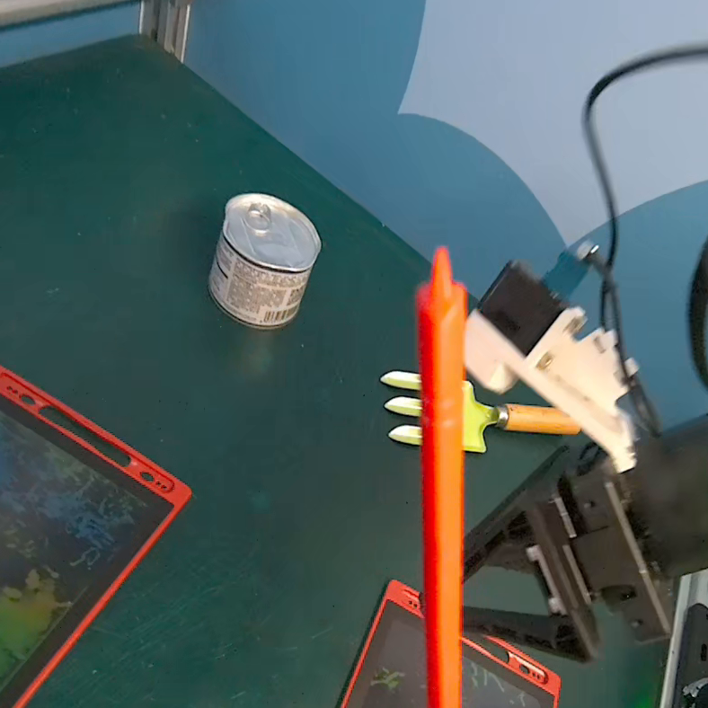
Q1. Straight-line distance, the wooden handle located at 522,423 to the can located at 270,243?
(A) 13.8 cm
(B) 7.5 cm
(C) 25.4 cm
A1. C

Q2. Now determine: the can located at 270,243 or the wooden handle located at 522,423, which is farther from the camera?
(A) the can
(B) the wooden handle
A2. B

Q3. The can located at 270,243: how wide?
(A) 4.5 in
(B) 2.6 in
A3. B

